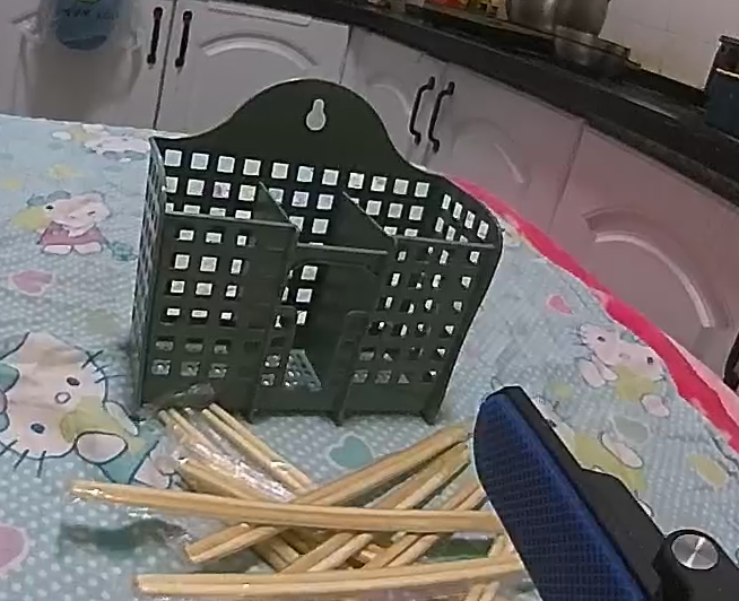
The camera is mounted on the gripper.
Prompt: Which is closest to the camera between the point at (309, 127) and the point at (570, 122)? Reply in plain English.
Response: The point at (309, 127) is in front.

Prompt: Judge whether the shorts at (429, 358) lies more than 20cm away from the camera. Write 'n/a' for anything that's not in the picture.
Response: n/a

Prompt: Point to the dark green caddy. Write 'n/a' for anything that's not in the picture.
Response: (310, 288)

